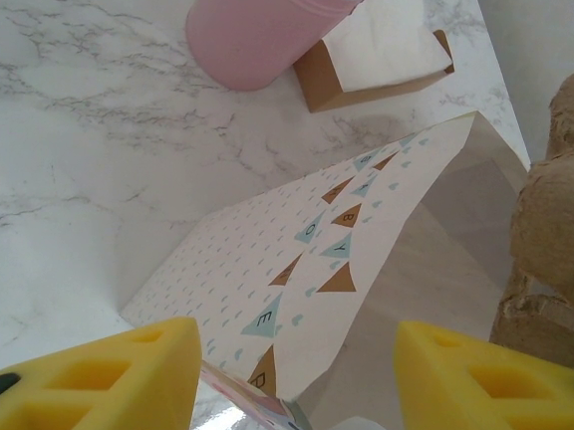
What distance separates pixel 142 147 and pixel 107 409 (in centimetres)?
31.2

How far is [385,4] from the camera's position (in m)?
0.46

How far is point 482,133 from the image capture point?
5.41 inches

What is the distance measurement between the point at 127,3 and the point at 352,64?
8.90 inches

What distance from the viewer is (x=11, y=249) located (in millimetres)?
280

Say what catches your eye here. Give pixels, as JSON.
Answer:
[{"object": "carrier", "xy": [570, 200]}]

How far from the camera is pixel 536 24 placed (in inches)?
26.11

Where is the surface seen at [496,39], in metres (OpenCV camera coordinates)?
(0.395, -0.331, 0.720)

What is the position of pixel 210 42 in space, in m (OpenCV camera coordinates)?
(-0.069, -0.156, 0.351)

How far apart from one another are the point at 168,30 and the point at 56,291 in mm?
252

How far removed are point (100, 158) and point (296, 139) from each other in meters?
0.20

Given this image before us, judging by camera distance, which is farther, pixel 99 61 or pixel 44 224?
pixel 99 61

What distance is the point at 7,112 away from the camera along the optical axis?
293mm

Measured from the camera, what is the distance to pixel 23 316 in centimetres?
27.8

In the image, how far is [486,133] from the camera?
138mm

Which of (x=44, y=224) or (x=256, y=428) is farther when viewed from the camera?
(x=256, y=428)

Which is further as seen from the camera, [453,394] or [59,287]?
[59,287]

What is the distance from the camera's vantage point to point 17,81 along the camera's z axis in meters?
0.30
